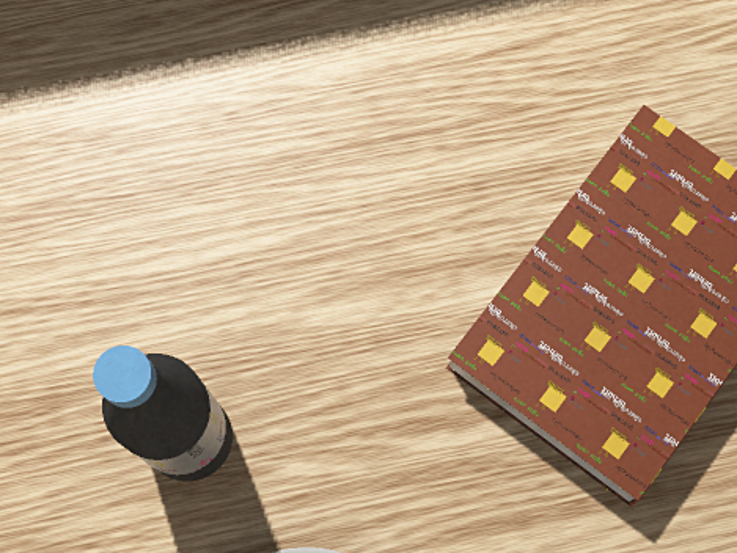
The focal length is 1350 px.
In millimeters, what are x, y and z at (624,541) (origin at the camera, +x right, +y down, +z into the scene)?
(172, 178, 900)

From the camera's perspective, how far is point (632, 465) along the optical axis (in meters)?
0.877

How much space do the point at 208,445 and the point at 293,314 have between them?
0.139m

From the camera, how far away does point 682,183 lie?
926 mm

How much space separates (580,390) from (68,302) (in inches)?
14.16

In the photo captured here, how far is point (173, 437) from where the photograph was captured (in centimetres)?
77.4

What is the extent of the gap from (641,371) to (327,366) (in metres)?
0.214

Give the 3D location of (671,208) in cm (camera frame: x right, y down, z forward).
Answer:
(20.8, -4.7, 92.2)

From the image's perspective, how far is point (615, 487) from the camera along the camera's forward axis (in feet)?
2.944

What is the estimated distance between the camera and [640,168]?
930 millimetres

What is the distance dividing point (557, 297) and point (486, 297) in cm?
5.8

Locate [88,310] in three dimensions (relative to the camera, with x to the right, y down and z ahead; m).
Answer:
(-0.195, 0.024, 0.949)

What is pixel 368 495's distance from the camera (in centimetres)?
91.1

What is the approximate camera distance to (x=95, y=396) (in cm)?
93.3

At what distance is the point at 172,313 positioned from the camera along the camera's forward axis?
94.7 cm

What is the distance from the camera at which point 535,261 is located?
35.99 inches

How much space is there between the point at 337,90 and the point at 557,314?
235 millimetres
